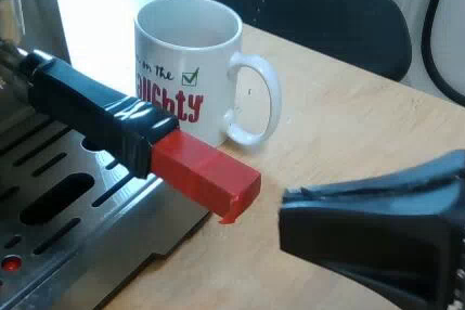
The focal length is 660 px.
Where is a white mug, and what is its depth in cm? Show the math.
Pixel: (188, 36)
Edges: (137, 72), (273, 69)
Span in pixels = sqrt((273 - 137)^2 + (72 - 69)^2) = 136 px
Physical span ≈ 10.4 cm
Depth = focal length * physical span / span in pixels = 660 * 10.4 / 136 = 50.5 cm
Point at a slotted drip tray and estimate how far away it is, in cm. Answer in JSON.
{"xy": [0, 219], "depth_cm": 38.3}
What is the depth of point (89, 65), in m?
0.608
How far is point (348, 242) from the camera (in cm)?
25.0
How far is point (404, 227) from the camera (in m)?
0.232
